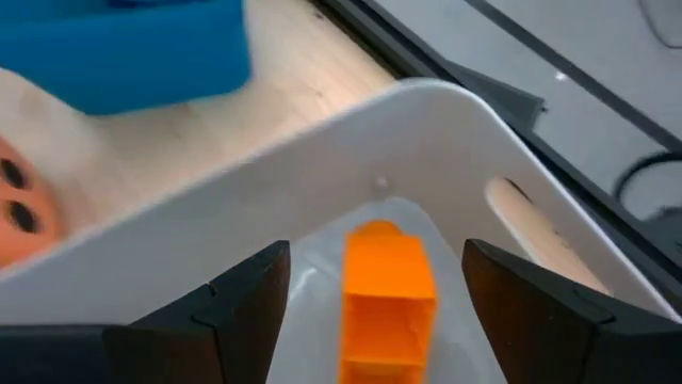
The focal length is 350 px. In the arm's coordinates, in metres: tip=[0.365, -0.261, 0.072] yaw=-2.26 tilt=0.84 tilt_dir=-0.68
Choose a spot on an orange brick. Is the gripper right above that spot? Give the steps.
Orange brick: pixel (389, 283)
Where the gripper would land: (373, 263)
Offset right in the picture ≈ 0.005 m
Offset up in the picture ≈ -0.008 m
Picture right, in the arm's axes = (cos(yaw), sin(yaw)) = (cos(-2.26), sin(-2.26)) = (-0.636, -0.772)
Picture up, in the arm's axes = (-sin(yaw), cos(yaw)) = (0.772, -0.636)
Move = offset right × picture right + offset up × picture up = 0.005 × (-0.636, -0.772) + (-0.008) × (0.772, -0.636) = (-0.009, 0.001) m
Goal = tip + move = (0.365, -0.261) + (-0.009, 0.001) = (0.356, -0.260) m
Length of the move = √((-0.009)² + 0.001²) = 0.009 m
Lined up (within 0.02 m)? 0.009 < 0.02, so yes
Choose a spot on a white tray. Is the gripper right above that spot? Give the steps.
White tray: pixel (427, 117)
Where the gripper would land: (373, 263)
Offset right in the picture ≈ 0.020 m
Offset up in the picture ≈ 0.049 m
Picture right, in the arm's axes = (cos(yaw), sin(yaw)) = (cos(-2.26), sin(-2.26)) = (-0.636, -0.772)
Picture up, in the arm's axes = (-sin(yaw), cos(yaw)) = (0.772, -0.636)
Move = offset right × picture right + offset up × picture up = 0.020 × (-0.636, -0.772) + 0.049 × (0.772, -0.636) = (0.025, -0.047) m
Goal = tip + move = (0.365, -0.261) + (0.025, -0.047) = (0.390, -0.308) m
Length of the move = √(0.025² + (-0.047)²) = 0.053 m
Lined up (within 0.02 m)? 0.053 ≥ 0.02, so no
